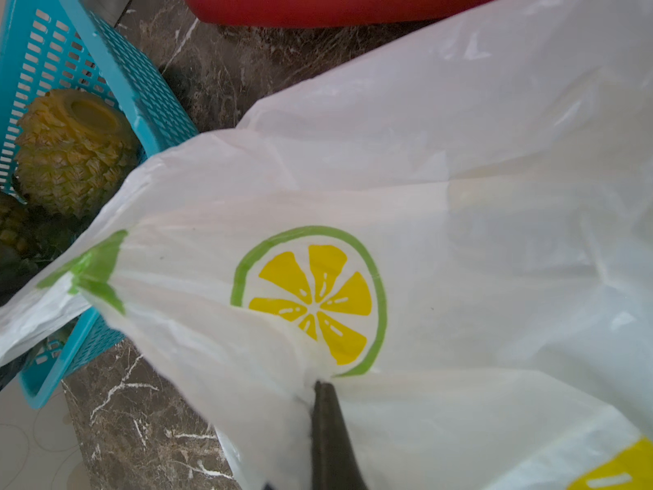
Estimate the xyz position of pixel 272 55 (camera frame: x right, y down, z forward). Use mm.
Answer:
(-49, -159, 243)

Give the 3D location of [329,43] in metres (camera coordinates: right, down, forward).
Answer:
(0.002, -0.151, 0.219)

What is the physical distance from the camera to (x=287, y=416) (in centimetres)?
8.3

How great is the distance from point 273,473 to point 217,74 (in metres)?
0.312

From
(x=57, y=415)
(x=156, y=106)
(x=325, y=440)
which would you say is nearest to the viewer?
(x=325, y=440)

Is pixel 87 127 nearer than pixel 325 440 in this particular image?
No

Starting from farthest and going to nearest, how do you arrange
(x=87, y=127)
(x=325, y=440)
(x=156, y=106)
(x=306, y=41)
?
(x=87, y=127) > (x=306, y=41) > (x=156, y=106) > (x=325, y=440)

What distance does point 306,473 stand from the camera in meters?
0.063

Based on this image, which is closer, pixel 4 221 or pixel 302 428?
pixel 302 428

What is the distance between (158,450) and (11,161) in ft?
1.284

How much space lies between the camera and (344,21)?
0.636 ft

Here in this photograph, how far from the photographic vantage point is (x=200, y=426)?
332 mm

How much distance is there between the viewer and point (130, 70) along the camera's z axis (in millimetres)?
201

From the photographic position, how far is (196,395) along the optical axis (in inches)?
3.40

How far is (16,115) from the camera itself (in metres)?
0.279

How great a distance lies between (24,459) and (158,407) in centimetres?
36.8

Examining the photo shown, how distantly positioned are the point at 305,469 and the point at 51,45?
15.94 inches

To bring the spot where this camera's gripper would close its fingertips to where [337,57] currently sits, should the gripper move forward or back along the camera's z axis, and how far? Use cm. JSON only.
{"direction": "forward", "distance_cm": 12.2}

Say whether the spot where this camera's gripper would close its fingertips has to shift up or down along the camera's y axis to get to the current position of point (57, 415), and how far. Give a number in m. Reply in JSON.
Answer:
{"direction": "down", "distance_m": 0.269}

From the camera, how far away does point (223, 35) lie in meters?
0.265

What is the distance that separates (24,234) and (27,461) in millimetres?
497

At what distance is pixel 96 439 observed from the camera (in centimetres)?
45.7

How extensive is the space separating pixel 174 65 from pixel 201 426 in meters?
0.397

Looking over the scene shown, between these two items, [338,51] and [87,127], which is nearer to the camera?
[338,51]

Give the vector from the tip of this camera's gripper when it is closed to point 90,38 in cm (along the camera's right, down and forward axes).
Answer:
(-16.7, -18.8, 9.3)

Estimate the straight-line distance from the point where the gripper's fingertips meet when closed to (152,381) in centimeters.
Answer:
38.0

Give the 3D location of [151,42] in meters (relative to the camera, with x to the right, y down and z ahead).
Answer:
(-0.206, -0.221, 0.310)
